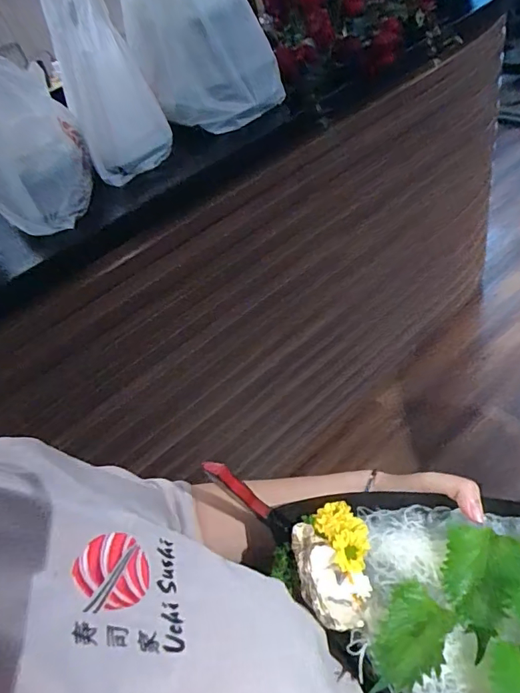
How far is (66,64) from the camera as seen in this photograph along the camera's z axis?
781mm

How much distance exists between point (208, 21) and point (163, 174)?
0.263 meters

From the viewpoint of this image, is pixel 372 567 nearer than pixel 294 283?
Yes

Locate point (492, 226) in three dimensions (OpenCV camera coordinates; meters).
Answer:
(1.090, -0.563, 2.073)

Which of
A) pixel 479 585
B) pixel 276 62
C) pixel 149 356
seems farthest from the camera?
pixel 149 356

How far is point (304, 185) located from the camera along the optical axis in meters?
0.998

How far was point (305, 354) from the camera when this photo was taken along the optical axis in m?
1.350

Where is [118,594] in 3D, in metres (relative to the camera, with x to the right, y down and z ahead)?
(-0.068, 0.119, 0.233)

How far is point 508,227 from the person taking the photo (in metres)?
2.079

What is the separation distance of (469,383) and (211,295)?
111.4 centimetres

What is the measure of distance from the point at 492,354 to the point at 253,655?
1744mm

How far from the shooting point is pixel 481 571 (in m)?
0.344

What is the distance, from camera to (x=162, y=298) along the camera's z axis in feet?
3.075

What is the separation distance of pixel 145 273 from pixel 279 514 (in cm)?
59.2

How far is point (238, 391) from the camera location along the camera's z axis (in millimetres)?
1241

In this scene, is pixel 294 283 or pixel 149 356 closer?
pixel 149 356

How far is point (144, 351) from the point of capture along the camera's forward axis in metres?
0.977

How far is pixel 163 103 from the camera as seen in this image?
31.98 inches

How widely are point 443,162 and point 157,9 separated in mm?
857

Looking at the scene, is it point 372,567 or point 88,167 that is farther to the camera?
point 88,167

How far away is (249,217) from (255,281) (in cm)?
15.8

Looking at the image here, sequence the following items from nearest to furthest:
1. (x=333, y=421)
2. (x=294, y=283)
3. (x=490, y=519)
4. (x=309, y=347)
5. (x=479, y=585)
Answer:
1. (x=479, y=585)
2. (x=490, y=519)
3. (x=294, y=283)
4. (x=309, y=347)
5. (x=333, y=421)

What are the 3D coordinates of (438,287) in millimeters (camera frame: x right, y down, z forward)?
(635, -213, 1595)
